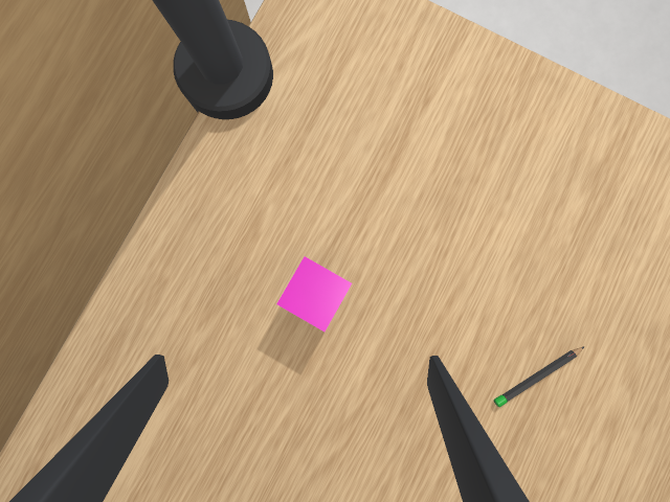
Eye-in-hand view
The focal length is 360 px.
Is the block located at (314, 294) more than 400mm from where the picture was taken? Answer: No.
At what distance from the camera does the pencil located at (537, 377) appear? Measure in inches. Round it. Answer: 13in.
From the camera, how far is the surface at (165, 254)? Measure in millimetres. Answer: 334mm.
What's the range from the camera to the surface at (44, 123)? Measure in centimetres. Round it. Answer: 34cm.
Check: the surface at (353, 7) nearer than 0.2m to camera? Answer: No.
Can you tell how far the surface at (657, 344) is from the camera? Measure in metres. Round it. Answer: 0.33m.
